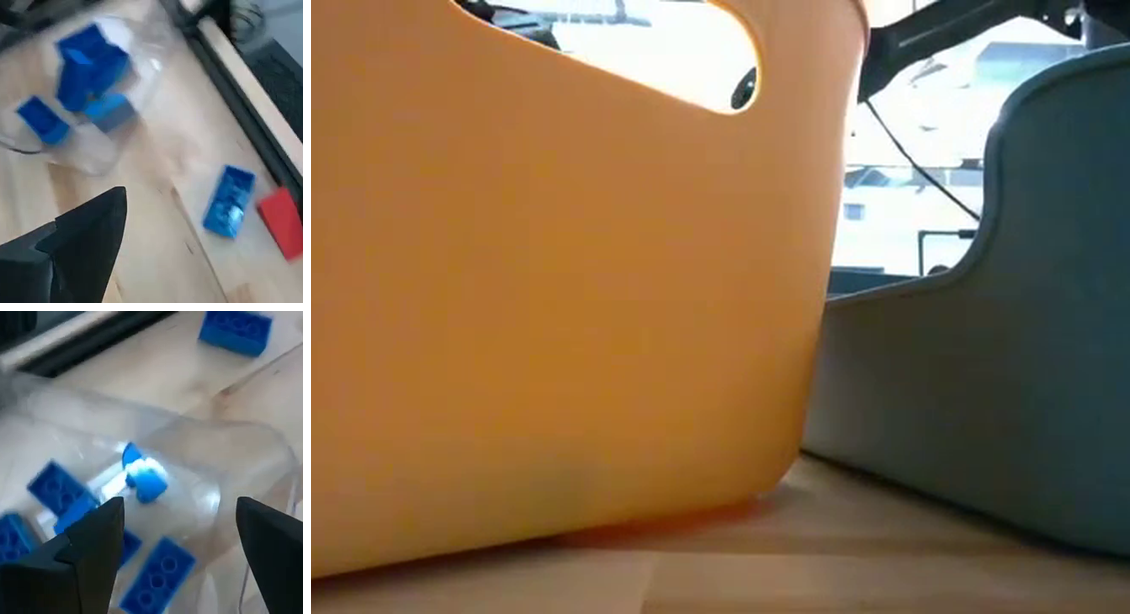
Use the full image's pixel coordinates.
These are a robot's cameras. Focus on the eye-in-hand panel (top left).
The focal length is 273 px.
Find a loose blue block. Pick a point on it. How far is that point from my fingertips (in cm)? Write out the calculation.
Where the fingertips would meet: at (213, 198), depth ≈ 10.9 cm
Loose blue block: at (229, 200), depth ≈ 25.8 cm
Forward = object depth - fingertip depth = 25.8 - 10.9 = 14.9 cm
Right of the fingertips ≈ 3.0 cm
Down from the fingertips ≈ 2.7 cm
Straight-line distance = √(forward² + right² + down²) = √(14.9² + 3.0² + 2.7²) = 15.4 cm
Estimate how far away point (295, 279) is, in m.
0.24
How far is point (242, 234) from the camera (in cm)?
26.4
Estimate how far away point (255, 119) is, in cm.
28.7
